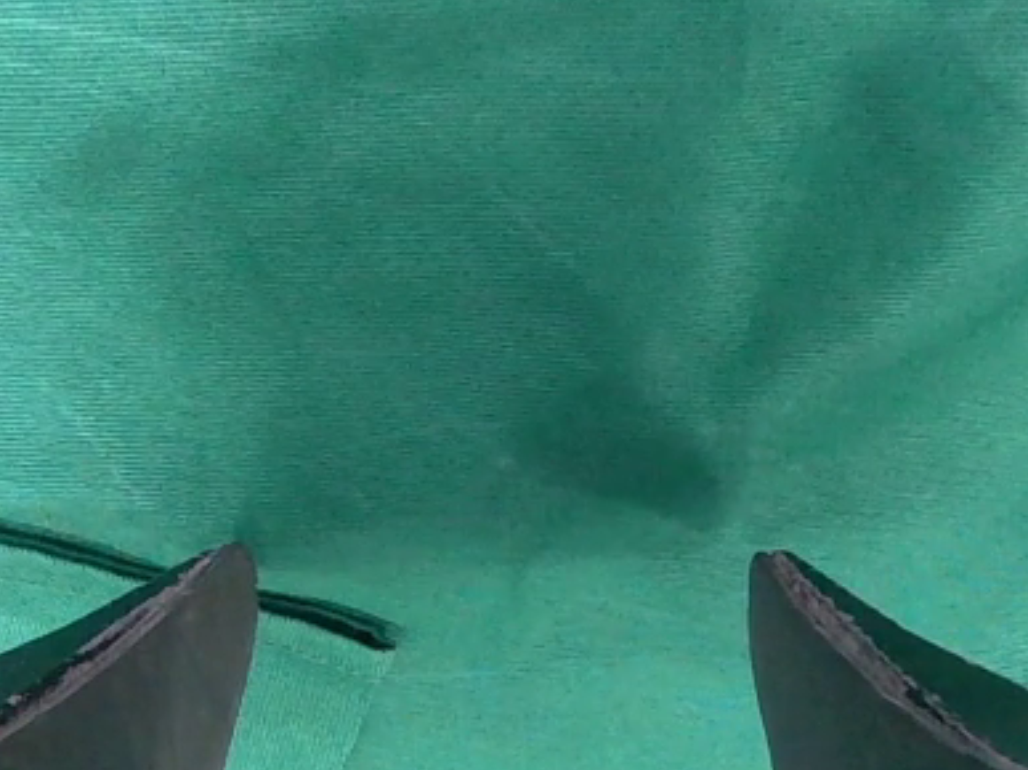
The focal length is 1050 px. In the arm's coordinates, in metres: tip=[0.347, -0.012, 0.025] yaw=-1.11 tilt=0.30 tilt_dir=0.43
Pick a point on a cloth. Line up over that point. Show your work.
Cloth: at (545, 280)
Where the gripper would land: (506, 526)
Gap right in the image ≈ 0.006 m
Gap up in the image ≈ 0.041 m
Image right, in the arm's axes = (cos(yaw), sin(yaw)) = (cos(-1.11), sin(-1.11)) = (0.445, -0.896)
Image up, in the arm's axes = (-sin(yaw), cos(yaw)) = (0.896, 0.445)
Move = gap right * image right + gap up * image up = 0.006 * (0.445, -0.896) + 0.041 * (0.896, 0.445) = (0.039, 0.013) m
Goal = tip + move = (0.347, -0.012) + (0.039, 0.013) = (0.386, 0.001) m
Length of the move = sqrt(0.039^2 + 0.013^2) = 0.041 m
Lined up to begin with (within 0.02 m)? 0.041 >= 0.02, so no
